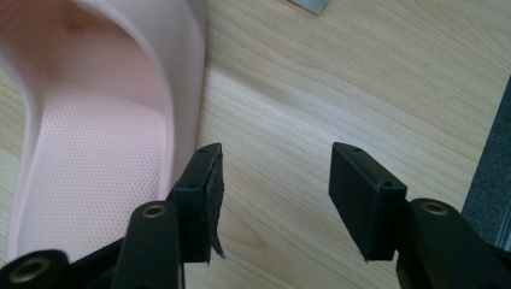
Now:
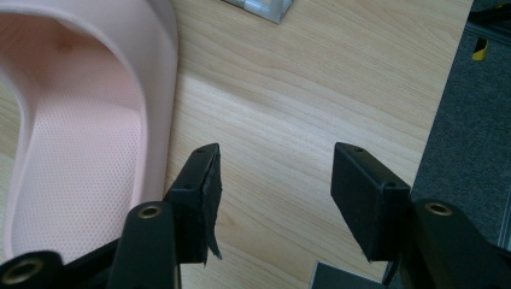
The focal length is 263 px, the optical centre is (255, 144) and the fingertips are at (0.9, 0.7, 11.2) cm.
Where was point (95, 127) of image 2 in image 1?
[113, 126]
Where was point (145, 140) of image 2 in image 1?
[171, 144]
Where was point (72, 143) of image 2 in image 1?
[87, 145]
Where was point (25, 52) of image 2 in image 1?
[30, 35]
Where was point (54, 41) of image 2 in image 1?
[63, 22]
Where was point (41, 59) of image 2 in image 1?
[49, 43]
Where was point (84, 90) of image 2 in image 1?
[100, 83]
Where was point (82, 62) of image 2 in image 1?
[96, 47]
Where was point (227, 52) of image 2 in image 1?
[260, 45]
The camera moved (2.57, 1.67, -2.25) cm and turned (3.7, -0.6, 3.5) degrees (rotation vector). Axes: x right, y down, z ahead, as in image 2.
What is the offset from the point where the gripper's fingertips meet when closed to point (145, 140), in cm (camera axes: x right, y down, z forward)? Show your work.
Same point in image 1: (171, 144)
Lens distortion: small
With the camera's turn undone = (171, 144) rotated by (-3.7, 0.6, -3.5) degrees = (174, 166)
Shift in x = 174 - 145 = 29 px
Pixels from centre = 174 - 255 = -81 px
Depth = (focal length × move right - pixels from centre × move ahead) / shift = (263 × 2.57 - (-81) × (-2.25)) / 29 = (675.91 - 182.25) / 29 = 493.66 / 29 = 17.0 cm
Right of the camera = (x - centre x) × depth / focal length = (145 - 255) × 17.0 / 263 = -7.1 cm
Down from the camera = (y - centre y) × depth / focal length = (140 - 144) × 17.0 / 263 = -0.3 cm
From the fingertips = (right, down, depth) - fingertips = (-7.1, -0.3, 17.0) - (0.9, 0.7, 11.2) = (-8.0, -1.0, 5.8) cm
Would closing now pinch that exact spot? no
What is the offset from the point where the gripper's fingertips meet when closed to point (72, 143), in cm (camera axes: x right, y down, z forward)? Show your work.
Same point in image 1: (87, 145)
Lens distortion: small
With the camera's turn undone = (87, 145) rotated by (-3.7, 0.6, -3.5) degrees = (91, 172)
Shift in y = 172 - 143 = 29 px
Pixels from centre = 172 - 144 = 28 px
Depth = (focal length × move down - pixels from centre × move ahead) / shift = (263 × 1.67 - 28 × (-2.25)) / 29 = (439.21 - (-63)) / 29 = 502.21 / 29 = 17.3 cm
Right of the camera = (x - centre x) × depth / focal length = (72 - 255) × 17.3 / 263 = -12.0 cm
Down from the camera = (y - centre y) × depth / focal length = (143 - 144) × 17.3 / 263 = -0.1 cm
From the fingertips = (right, down, depth) - fingertips = (-12.0, -0.1, 17.3) - (0.9, 0.7, 11.2) = (-12.9, -0.8, 6.1) cm
Would closing now pinch that exact spot? no
